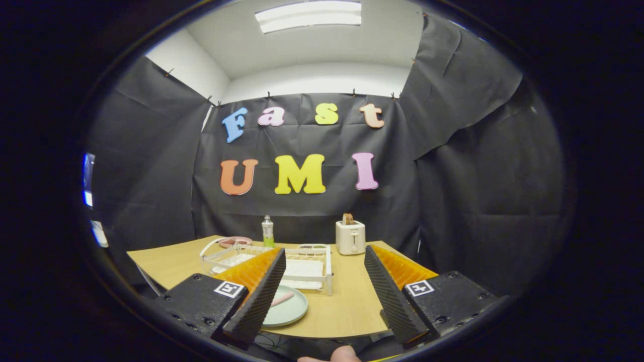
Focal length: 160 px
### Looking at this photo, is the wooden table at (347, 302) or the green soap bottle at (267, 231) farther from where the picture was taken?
the green soap bottle

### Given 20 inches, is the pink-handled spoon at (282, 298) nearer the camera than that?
yes

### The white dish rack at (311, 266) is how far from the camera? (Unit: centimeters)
around 53.9 centimeters

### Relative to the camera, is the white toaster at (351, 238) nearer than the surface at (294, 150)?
yes

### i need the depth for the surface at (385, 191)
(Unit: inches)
around 45.0 inches

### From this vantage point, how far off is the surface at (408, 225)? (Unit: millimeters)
around 1060 millimeters

